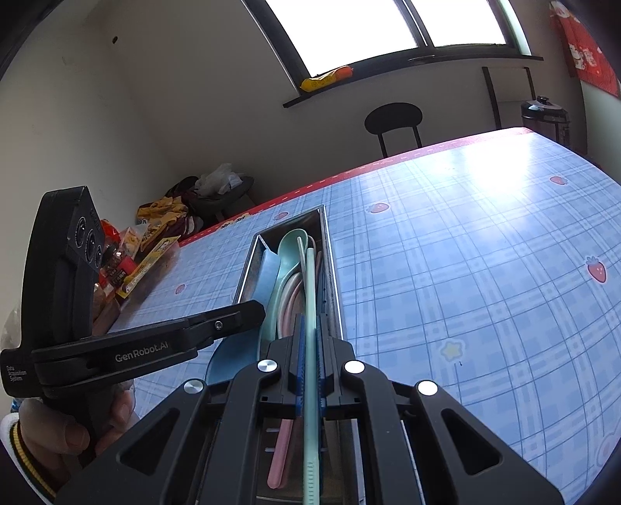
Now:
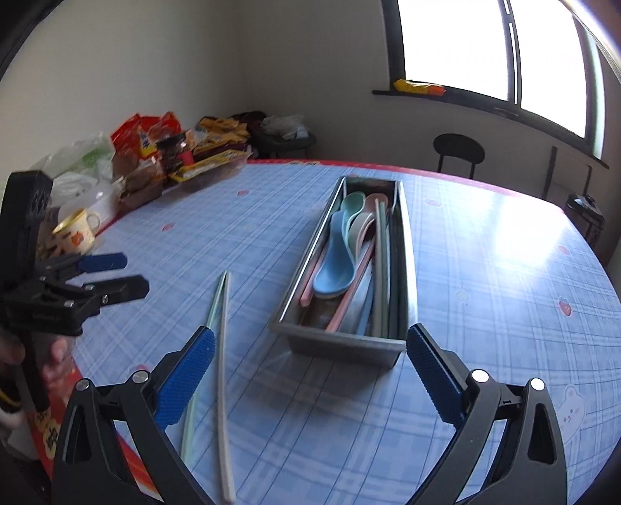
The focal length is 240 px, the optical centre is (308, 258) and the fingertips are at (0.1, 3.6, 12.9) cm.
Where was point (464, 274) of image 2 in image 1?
[447, 306]
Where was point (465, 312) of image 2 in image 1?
[461, 378]
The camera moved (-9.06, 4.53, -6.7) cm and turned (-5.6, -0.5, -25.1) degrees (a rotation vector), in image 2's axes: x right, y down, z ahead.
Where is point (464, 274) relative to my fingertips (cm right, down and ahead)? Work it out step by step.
Match in image 1: (447, 306)
Lens distortion: too large to triangulate
Estimated depth: about 22.4 cm
Right of the camera: about 17.2 cm
Down from the camera: about 1.7 cm
Offset = (right, down, depth) - fingertips = (17.2, 1.7, 22.4) - (0.1, 3.6, 12.9) = (17.1, -1.9, 9.5) cm
Would the fingertips close on that exact spot? no
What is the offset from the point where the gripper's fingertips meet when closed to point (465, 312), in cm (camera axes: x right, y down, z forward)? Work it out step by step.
Match in image 1: (461, 378)
Lens distortion: too large to triangulate
Estimated depth: about 18.7 cm
Right of the camera: about 14.9 cm
Down from the camera: about 5.1 cm
Offset = (right, down, depth) - fingertips = (14.9, 5.1, 18.7) - (0.1, 3.6, 12.9) = (14.8, 1.5, 5.8) cm
Would the fingertips close on that exact spot? no
